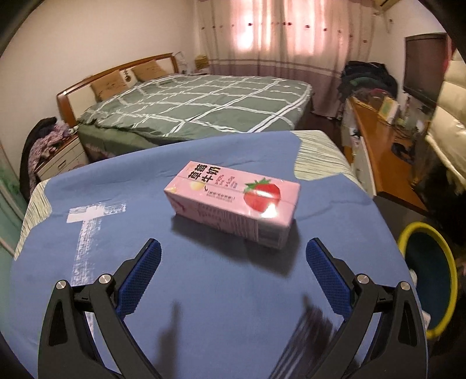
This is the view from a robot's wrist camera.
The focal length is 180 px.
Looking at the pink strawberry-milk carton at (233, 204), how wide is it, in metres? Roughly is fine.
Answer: 0.06 metres
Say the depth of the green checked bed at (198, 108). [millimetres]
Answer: 1004 millimetres
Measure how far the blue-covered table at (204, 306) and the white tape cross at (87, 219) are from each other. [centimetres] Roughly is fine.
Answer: 20 centimetres
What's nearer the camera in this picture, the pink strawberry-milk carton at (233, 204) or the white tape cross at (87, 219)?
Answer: the pink strawberry-milk carton
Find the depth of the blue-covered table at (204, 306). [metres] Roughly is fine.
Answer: 0.12 metres
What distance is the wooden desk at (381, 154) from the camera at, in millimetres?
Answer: 600 millimetres
